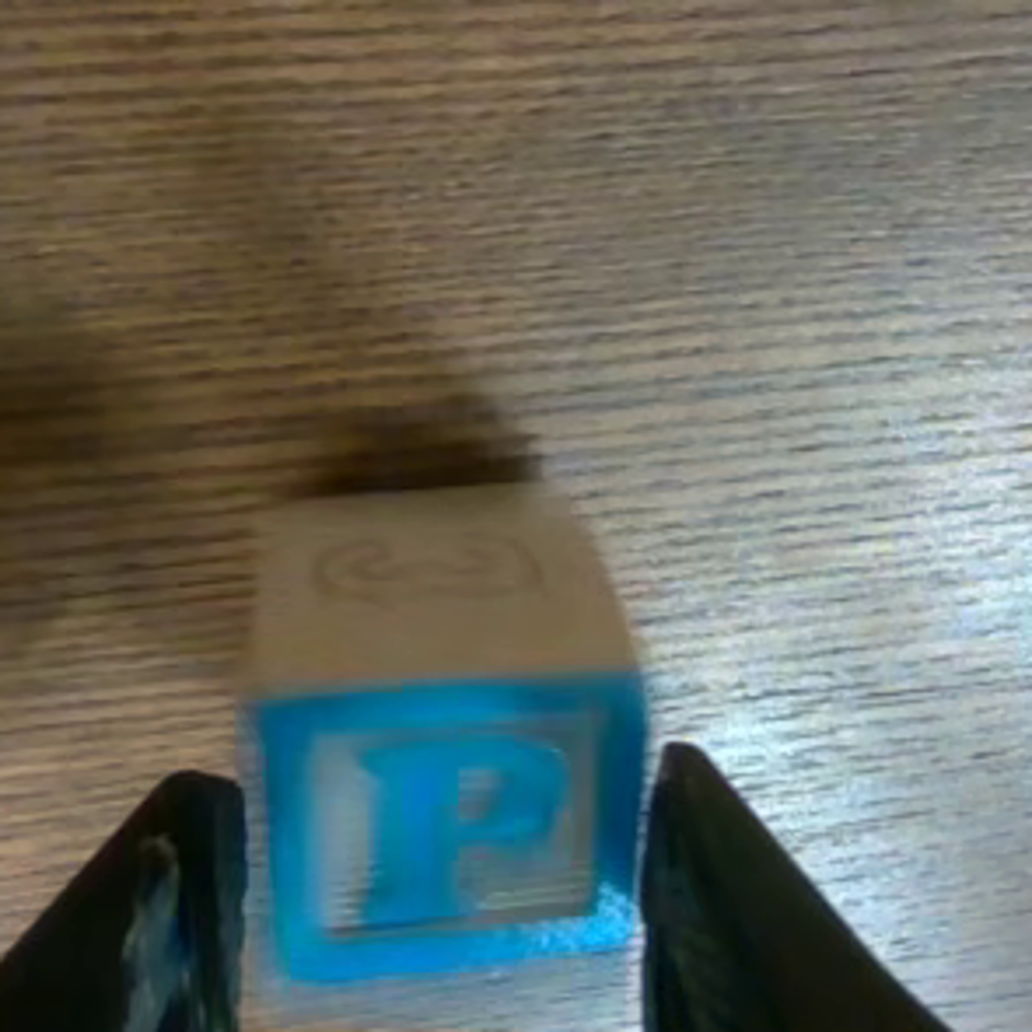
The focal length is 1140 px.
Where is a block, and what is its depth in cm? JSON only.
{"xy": [446, 687], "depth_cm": 8.6}
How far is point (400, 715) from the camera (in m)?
0.086
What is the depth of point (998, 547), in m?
0.127
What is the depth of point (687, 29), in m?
0.101
